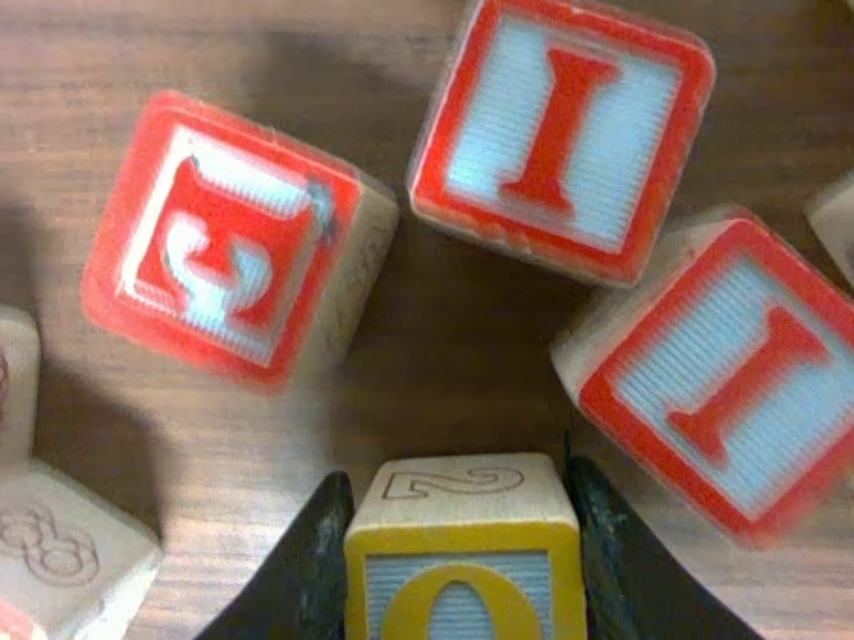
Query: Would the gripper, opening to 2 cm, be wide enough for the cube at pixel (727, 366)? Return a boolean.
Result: false
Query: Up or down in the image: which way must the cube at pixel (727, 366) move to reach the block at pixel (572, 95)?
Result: up
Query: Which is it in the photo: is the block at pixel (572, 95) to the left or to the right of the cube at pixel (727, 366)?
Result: left
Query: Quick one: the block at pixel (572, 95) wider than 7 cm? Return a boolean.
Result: false
